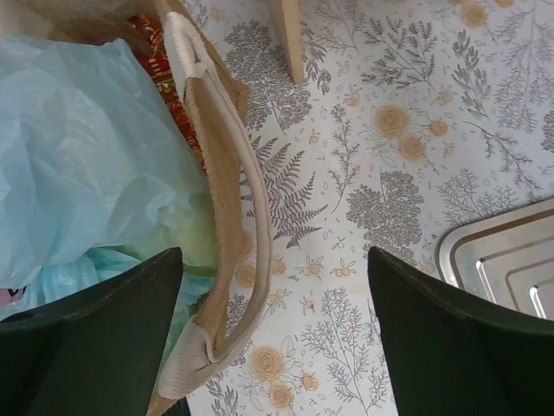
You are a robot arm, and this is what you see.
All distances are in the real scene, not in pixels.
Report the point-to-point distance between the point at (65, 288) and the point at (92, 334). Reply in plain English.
My estimate is 17.4 centimetres.
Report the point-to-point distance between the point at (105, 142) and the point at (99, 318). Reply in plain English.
My estimate is 13.0 centimetres.
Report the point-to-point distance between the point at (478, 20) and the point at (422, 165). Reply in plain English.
My estimate is 18.7 centimetres.
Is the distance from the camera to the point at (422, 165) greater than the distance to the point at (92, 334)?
Yes
